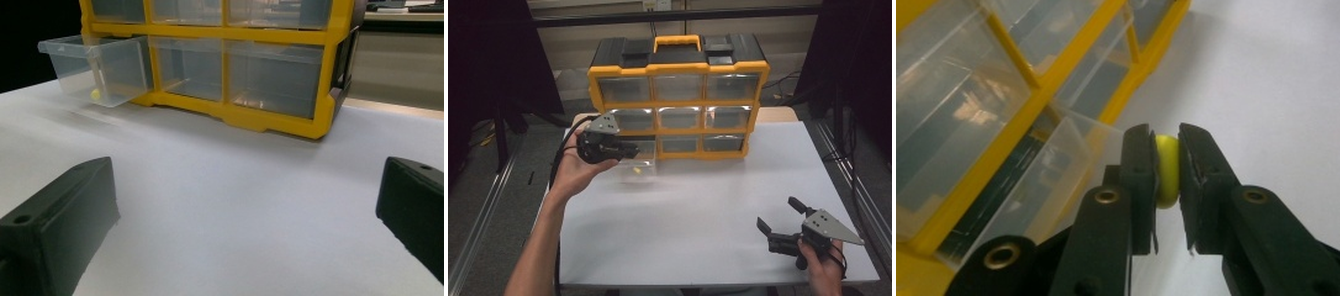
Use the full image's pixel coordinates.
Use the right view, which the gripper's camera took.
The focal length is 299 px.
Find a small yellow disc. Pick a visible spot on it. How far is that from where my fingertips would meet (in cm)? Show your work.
Where the fingertips would meet: pixel (1161, 150), depth ~ 11.4 cm
Small yellow disc: pixel (1167, 171), depth ~ 9.0 cm
Ahead = object depth - fingertip depth = 9.0 - 11.4 = -2.4 cm
Right of the fingertips ~ 0.0 cm
Down from the fingertips ~ 0.5 cm
Total distance = sqrt(ahead**2 + right**2 + down**2) = sqrt((-2.4)**2 + 0.0**2 + 0.5**2) = 2.5 cm
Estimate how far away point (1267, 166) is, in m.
0.279
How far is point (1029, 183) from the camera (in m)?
0.212
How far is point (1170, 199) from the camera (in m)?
0.089
